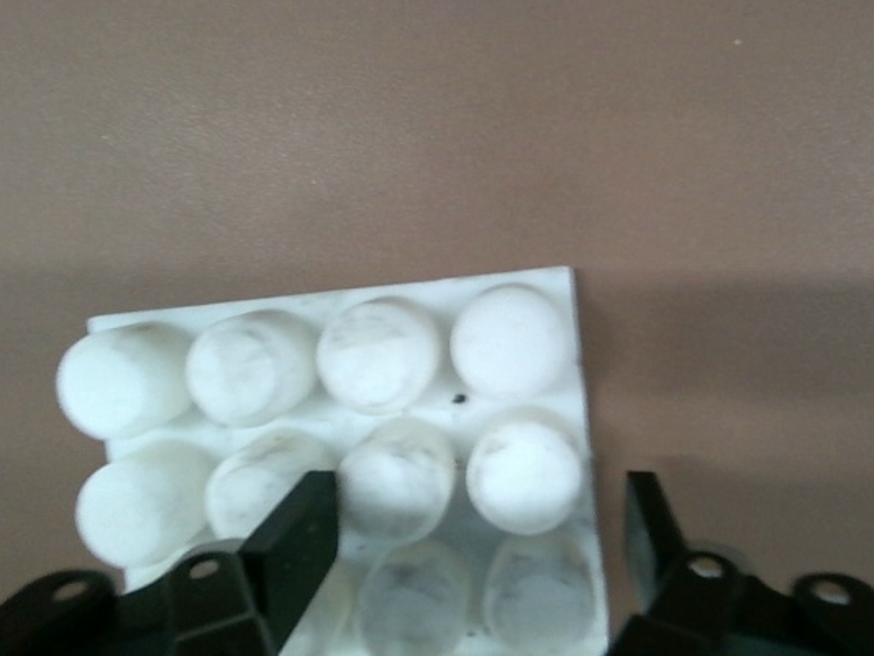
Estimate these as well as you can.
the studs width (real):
2.8 centimeters.
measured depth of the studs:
15.4 centimeters.
